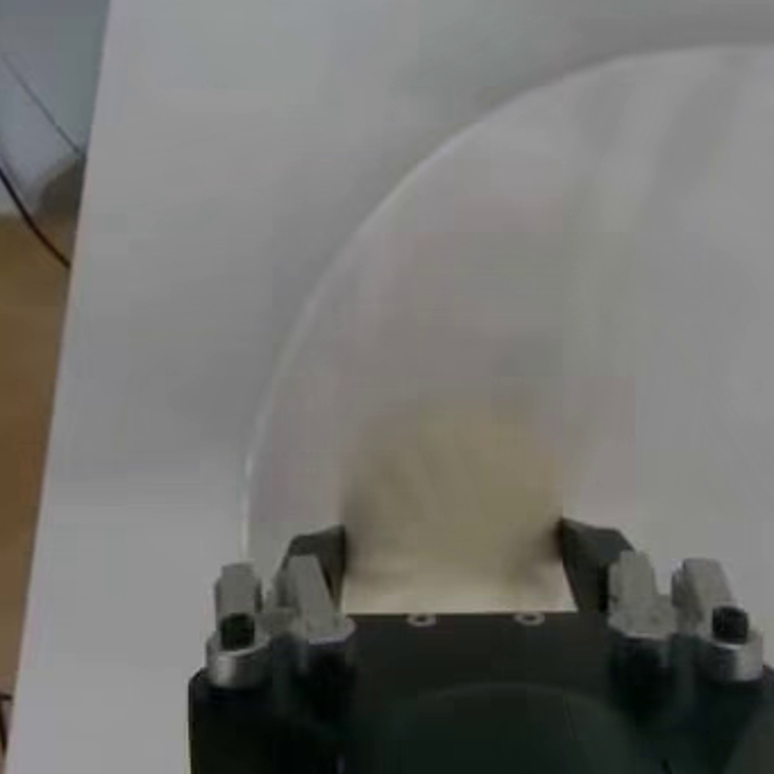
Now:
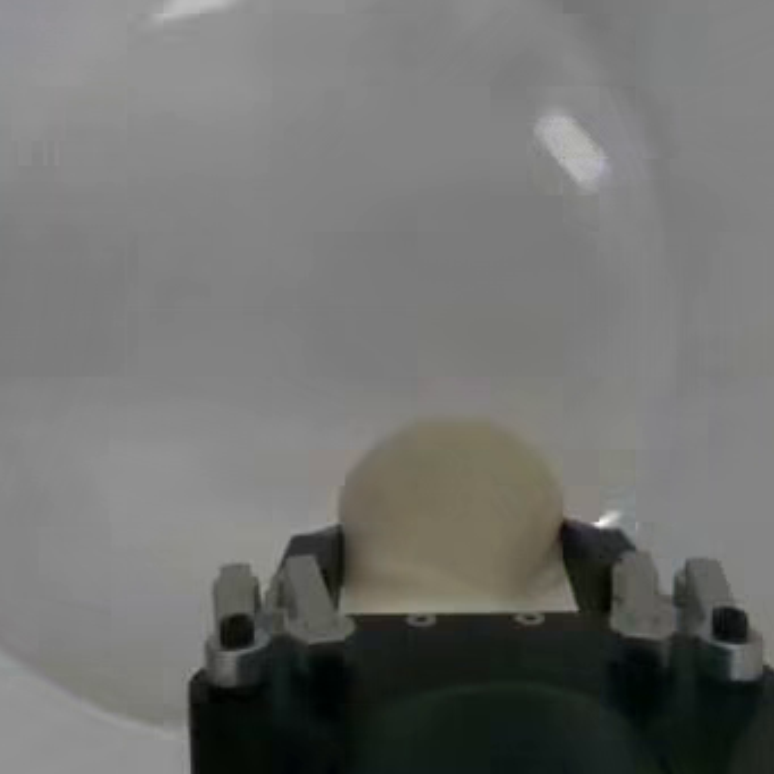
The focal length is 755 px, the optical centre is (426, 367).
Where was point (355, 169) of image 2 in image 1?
out of view
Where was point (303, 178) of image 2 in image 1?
[766, 341]
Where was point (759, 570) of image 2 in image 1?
out of view
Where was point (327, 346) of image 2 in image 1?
[752, 537]
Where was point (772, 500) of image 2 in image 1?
out of view
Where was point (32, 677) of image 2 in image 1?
out of view
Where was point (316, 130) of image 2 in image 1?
out of view
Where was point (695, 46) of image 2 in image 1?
out of view
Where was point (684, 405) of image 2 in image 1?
out of view
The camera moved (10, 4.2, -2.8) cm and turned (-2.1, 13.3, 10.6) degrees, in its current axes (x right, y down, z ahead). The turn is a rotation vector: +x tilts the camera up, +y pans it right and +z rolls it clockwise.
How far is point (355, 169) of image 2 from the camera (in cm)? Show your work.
Same point in image 1: out of view, so can't triangulate
Depth ≈ 31.0 cm
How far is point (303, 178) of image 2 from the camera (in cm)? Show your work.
Same point in image 1: (766, 341)
Lens distortion: small
Corrected for the turn = (766, 341) rotated by (2.1, -13.3, -10.6) degrees = (562, 274)
Disparity in x = 562 - 303 = 259 px
Pixels from centre = 562 - 426 = 136 px
Depth = (focal length × move right - pixels from centre × move ahead) / disparity = (755 × 10 - 136 × (-2.8)) / 259 = (7550 - (-380.8)) / 259 = 7930.8 / 259 = 30.6 cm
